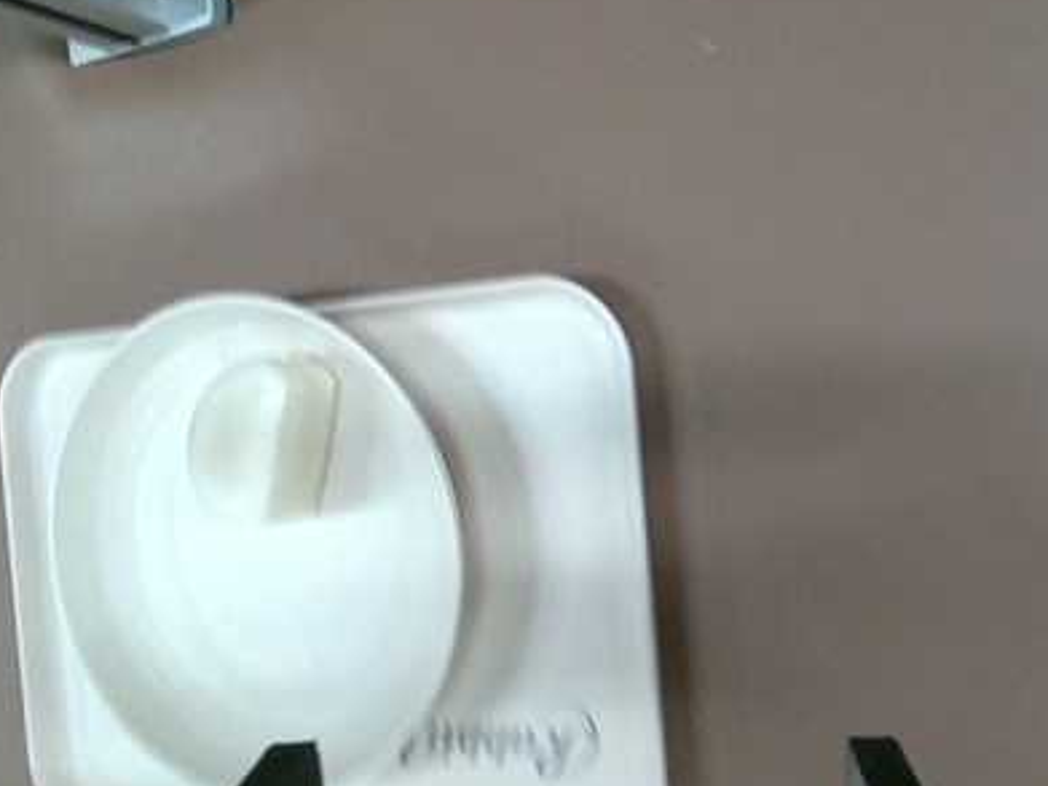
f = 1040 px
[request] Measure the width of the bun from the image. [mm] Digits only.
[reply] 51
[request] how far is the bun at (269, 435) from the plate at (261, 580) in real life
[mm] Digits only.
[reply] 85
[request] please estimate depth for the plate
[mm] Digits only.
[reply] 427
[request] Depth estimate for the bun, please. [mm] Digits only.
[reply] 374
